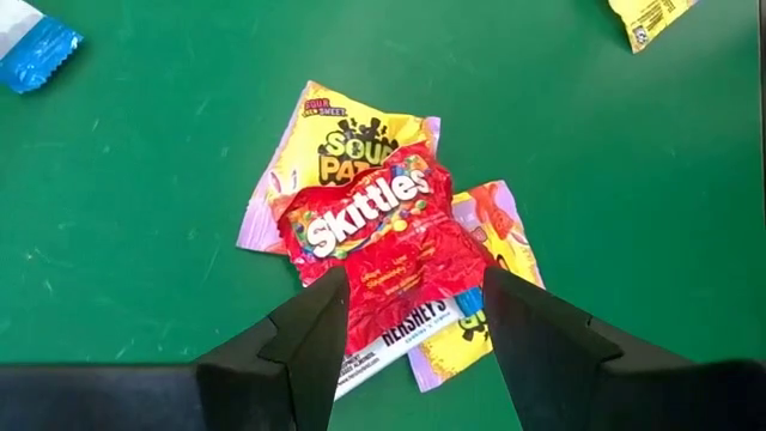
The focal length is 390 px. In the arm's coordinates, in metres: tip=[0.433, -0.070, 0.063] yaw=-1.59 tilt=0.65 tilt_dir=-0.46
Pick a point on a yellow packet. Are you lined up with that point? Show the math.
Yellow packet: pixel (341, 138)
Going straight down, the gripper lands at: (375, 293)
Error right in the image ≈ -0.014 m
Error up in the image ≈ 0.068 m
Image right, in the arm's axes = (cos(yaw), sin(yaw)) = (cos(-1.59), sin(-1.59)) = (-0.019, -1.000)
Image up, in the arm's axes = (-sin(yaw), cos(yaw)) = (1.000, -0.019)
Move = error right * image right + error up * image up = -0.014 * (-0.019, -1.000) + 0.068 * (1.000, -0.019) = (0.068, 0.013) m
Goal = tip + move = (0.433, -0.070) + (0.068, 0.013) = (0.501, -0.057) m
Distance to move = sqrt(0.068^2 + 0.013^2) = 0.069 m
Lined up (within 0.02 m)? 0.069 >= 0.02, so no
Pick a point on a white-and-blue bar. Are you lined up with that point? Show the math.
White-and-blue bar: pixel (401, 335)
Going straight down, the gripper lands at: (375, 293)
Error right in the image ≈ 0.014 m
Error up in the image ≈ -0.017 m
Image right, in the arm's axes = (cos(yaw), sin(yaw)) = (cos(-1.59), sin(-1.59)) = (-0.019, -1.000)
Image up, in the arm's axes = (-sin(yaw), cos(yaw)) = (1.000, -0.019)
Move = error right * image right + error up * image up = 0.014 * (-0.019, -1.000) + (-0.017) * (1.000, -0.019) = (-0.017, -0.014) m
Goal = tip + move = (0.433, -0.070) + (-0.017, -0.014) = (0.416, -0.084) m
Distance to move = sqrt((-0.017)^2 + (-0.014)^2) = 0.022 m
Lined up (within 0.02 m)? 0.022 >= 0.02, so no
